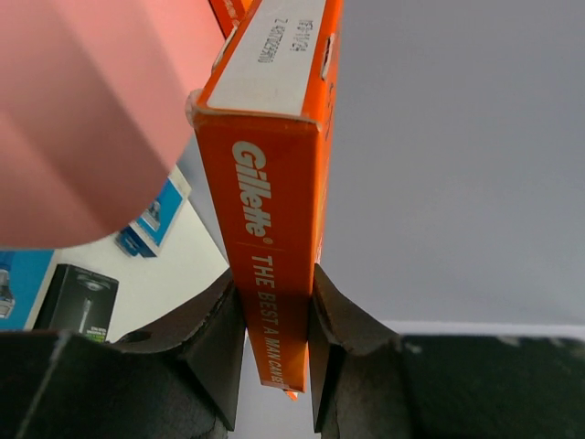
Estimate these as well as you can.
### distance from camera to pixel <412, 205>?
28.5 in

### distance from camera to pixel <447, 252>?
31.6 in

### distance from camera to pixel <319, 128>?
2.6 in

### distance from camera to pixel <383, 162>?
26.1 in

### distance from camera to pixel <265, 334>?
5.5 in

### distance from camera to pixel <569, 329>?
35.6 in

